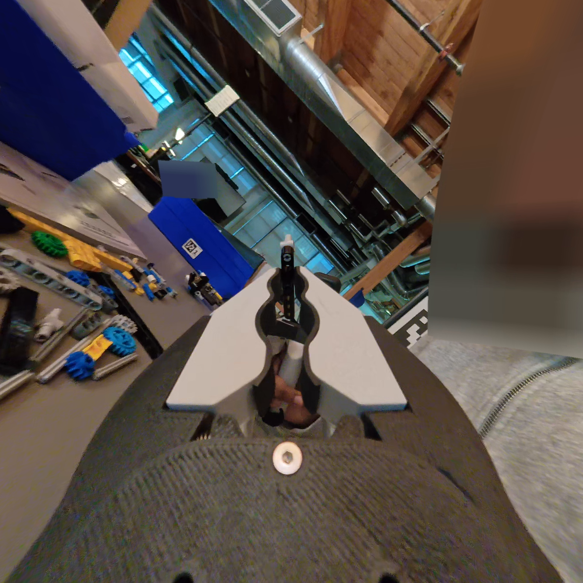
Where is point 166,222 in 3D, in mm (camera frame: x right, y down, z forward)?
(-293, -162, 573)

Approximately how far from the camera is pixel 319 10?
250.3 cm

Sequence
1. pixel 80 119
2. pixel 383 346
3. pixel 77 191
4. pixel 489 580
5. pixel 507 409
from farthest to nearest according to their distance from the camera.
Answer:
pixel 77 191, pixel 80 119, pixel 507 409, pixel 383 346, pixel 489 580

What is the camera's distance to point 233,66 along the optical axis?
4504 millimetres

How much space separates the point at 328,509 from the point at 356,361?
0.039 m

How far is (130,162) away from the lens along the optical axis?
7.234ft

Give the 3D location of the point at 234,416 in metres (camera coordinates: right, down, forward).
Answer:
(-0.015, 0.034, 0.066)

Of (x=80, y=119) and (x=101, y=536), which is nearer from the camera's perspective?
(x=101, y=536)

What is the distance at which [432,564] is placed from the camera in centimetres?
3.8

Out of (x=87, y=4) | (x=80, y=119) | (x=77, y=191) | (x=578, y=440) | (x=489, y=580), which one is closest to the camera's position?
(x=489, y=580)

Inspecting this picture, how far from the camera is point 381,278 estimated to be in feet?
9.978

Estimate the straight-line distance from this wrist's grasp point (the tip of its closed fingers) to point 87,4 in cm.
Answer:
50.1

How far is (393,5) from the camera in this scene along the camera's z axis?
1.770 metres

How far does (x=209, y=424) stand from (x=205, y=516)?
0.80 inches

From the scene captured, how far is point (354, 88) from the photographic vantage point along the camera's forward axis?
314.8 centimetres

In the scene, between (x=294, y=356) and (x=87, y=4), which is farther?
(x=87, y=4)

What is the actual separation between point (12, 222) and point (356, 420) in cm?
22.7

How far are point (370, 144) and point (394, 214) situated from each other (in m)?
0.886

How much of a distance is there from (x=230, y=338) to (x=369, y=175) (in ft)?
13.841

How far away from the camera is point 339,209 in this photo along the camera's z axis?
183.46 inches

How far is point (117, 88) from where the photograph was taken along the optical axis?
25.9 cm

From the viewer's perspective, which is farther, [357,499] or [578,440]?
[578,440]

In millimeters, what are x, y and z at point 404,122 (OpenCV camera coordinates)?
(1313, -1967, 2847)

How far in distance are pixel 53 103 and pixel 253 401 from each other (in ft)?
1.139

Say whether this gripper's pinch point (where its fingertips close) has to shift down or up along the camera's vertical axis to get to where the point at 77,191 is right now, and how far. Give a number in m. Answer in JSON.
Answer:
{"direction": "up", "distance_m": 0.110}

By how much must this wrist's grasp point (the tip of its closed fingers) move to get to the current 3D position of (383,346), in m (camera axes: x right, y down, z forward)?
(0.031, 0.033, -0.071)

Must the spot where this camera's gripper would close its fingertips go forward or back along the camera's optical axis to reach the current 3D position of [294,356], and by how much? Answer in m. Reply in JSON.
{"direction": "forward", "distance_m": 0.137}
